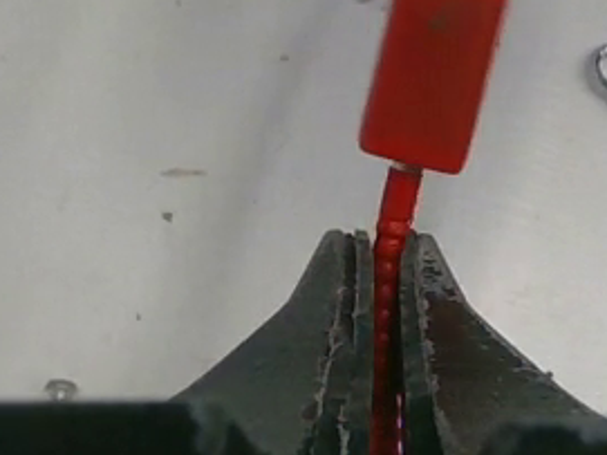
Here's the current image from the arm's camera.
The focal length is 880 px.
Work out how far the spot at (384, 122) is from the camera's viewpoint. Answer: 13.2 centimetres
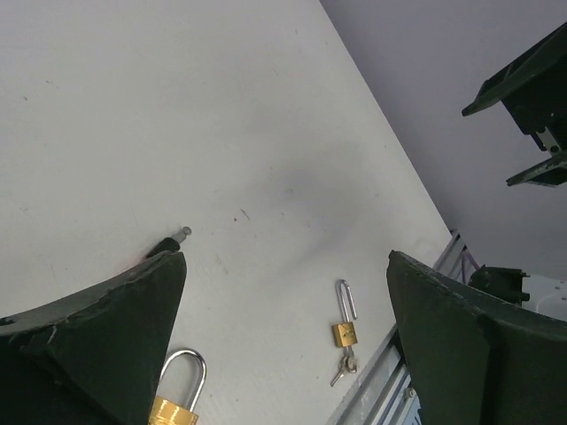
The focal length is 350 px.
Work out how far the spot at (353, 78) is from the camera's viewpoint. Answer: 71.0 centimetres
